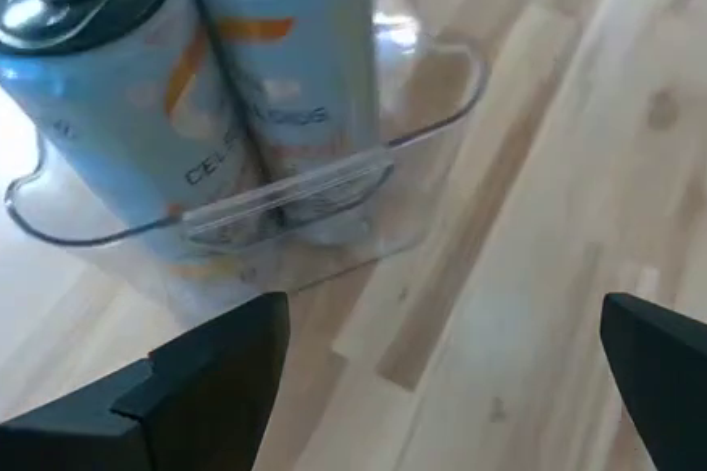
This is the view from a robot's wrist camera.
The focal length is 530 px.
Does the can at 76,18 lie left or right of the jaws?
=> Left.
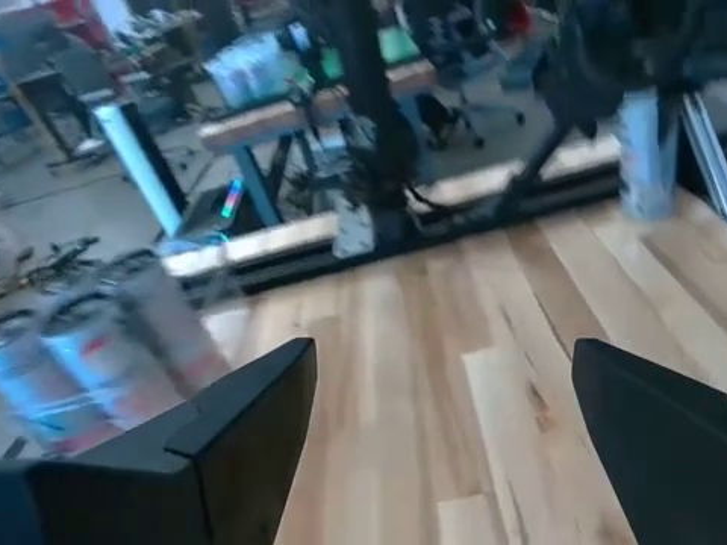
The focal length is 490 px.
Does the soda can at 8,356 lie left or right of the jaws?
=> Left.
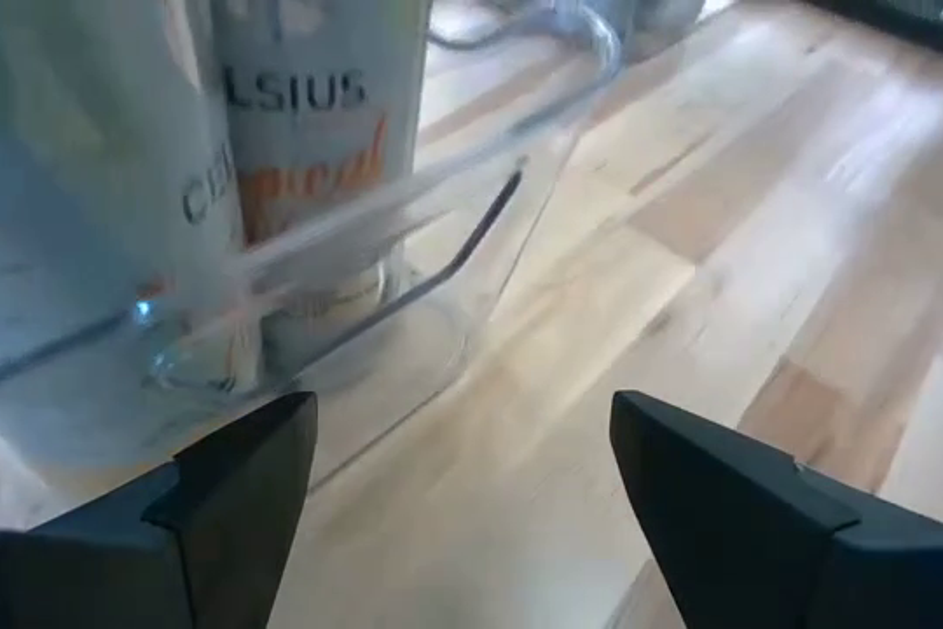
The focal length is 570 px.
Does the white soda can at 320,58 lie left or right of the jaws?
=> Left.
